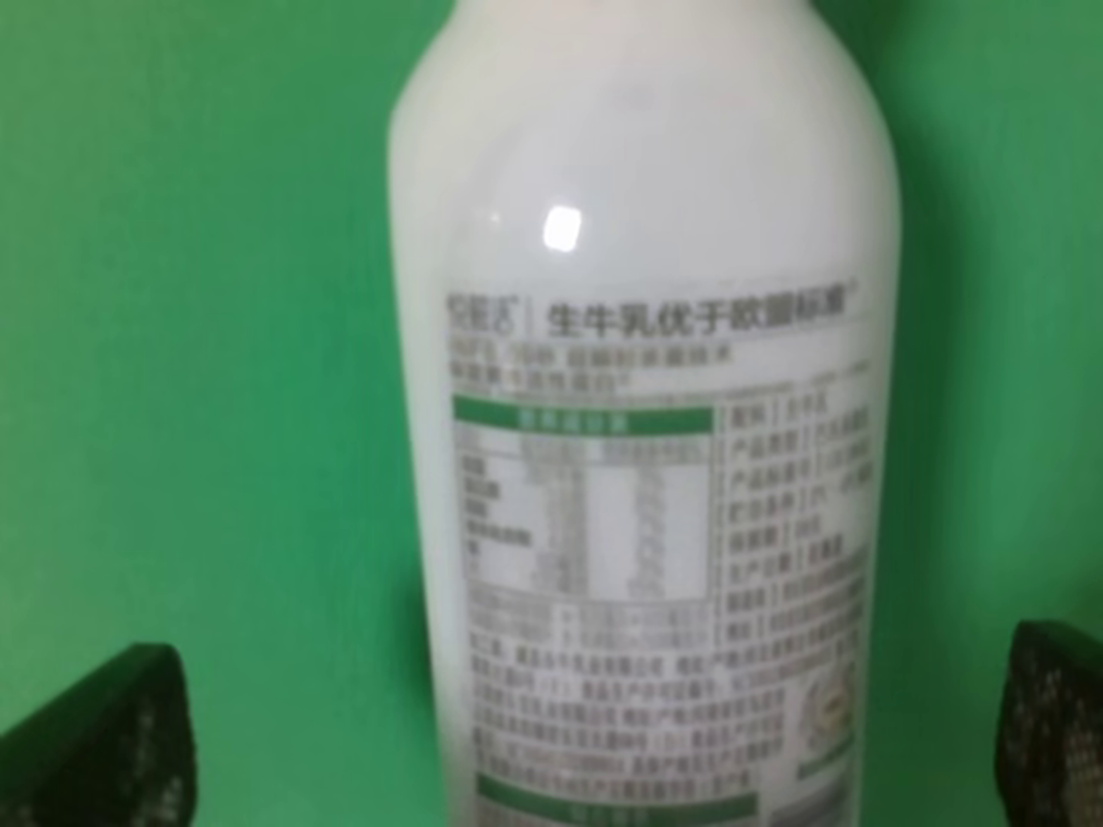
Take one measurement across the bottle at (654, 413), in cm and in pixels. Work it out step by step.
Real span: about 5.2 cm
Endpoints: (409, 413), (886, 413)
Span in pixels = 886 - 409 = 477 px
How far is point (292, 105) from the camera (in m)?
0.150
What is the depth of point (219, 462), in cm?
16.5
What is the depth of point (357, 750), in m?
0.179
